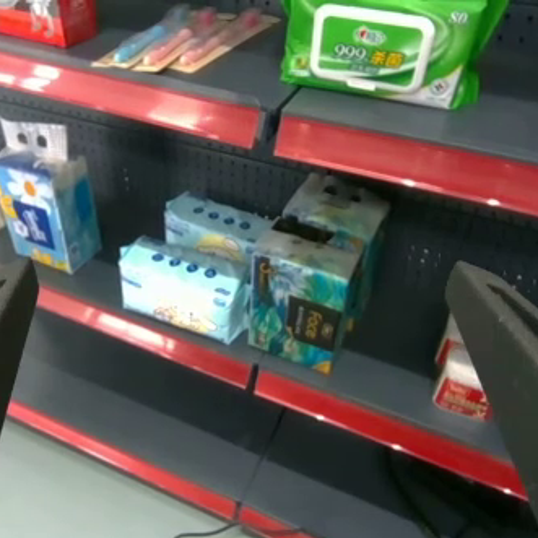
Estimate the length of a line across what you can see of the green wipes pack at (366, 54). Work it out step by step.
Physical size ~ 18.8 cm
Edge pixels: (285, 54), (478, 54)
Size in the image = 478 - 285 = 193 px
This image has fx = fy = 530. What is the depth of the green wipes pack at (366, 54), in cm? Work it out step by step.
Depth = focal length * physical size / size in the image = 530 * 18.8 / 193 = 51.6 cm
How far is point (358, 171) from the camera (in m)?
0.517
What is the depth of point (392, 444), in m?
0.741
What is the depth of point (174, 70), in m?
0.602
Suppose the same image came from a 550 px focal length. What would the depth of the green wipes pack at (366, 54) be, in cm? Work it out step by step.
Depth = focal length * physical size / size in the image = 550 * 18.8 / 193 = 53.6 cm
